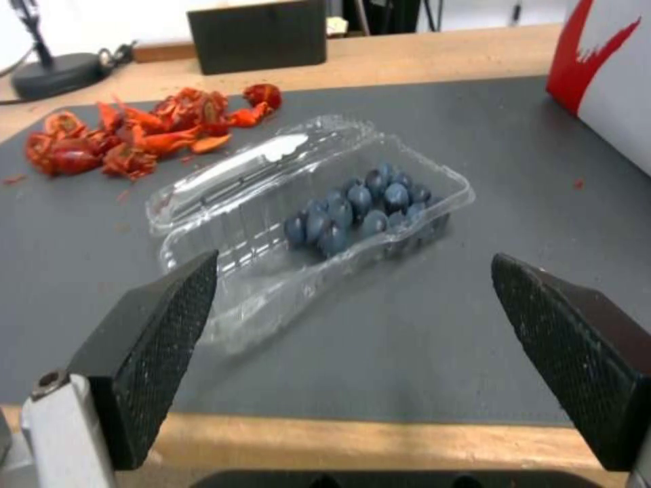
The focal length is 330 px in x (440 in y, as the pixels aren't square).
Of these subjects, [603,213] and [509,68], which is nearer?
[603,213]

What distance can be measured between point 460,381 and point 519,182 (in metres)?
0.18

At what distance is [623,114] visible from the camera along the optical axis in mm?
290

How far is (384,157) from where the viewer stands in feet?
0.98

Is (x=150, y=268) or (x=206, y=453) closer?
(x=206, y=453)

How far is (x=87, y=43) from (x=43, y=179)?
537 millimetres

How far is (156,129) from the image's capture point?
376 mm

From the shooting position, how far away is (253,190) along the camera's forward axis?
0.26 meters

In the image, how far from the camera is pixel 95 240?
27.5cm

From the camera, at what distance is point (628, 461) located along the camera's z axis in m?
0.07

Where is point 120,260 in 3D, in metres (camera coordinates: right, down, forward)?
(-0.162, 0.008, 0.257)

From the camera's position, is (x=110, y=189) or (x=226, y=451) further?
(x=110, y=189)

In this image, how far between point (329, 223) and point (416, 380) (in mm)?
97

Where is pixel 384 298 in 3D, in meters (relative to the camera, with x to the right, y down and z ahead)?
(0.037, 0.025, 0.215)

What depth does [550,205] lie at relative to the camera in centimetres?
26.5

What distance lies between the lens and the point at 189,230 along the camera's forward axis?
238 mm

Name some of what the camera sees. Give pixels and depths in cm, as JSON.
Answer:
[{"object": "lid", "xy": [237, 169], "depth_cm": 28.1}]

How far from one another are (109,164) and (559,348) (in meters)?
0.39
